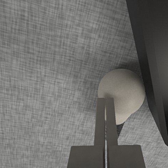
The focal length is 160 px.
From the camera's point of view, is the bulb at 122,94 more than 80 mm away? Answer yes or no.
Yes
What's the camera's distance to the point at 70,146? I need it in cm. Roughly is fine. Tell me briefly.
Looking through the camera, the point at 70,146 is about 22 cm away.
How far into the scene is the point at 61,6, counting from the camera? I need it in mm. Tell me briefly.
The distance from the camera to the point at 61,6 is 132 mm.
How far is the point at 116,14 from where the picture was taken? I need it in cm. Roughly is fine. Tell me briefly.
Seen from the camera, the point at 116,14 lies at a depth of 13 cm.
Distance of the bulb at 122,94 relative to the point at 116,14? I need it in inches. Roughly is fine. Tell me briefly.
Taking depth into account, the point at 116,14 and the bulb at 122,94 are 3 in apart.
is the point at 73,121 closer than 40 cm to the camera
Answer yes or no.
Yes
